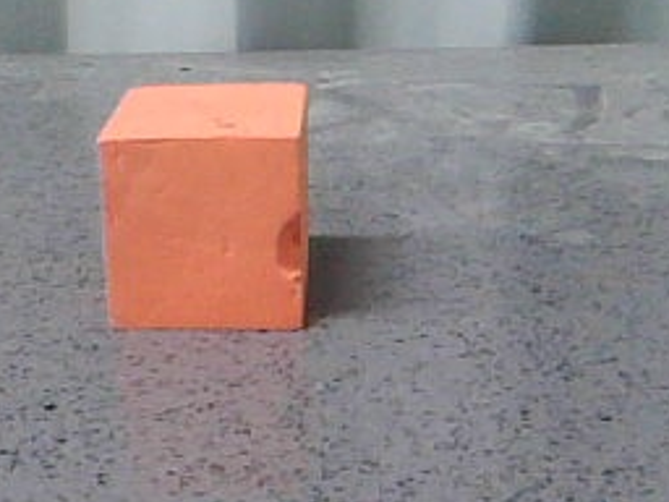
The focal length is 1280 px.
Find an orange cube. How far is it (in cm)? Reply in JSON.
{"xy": [205, 160], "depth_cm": 37.3}
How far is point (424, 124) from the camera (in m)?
0.589
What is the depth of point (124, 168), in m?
0.376
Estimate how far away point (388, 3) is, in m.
0.723
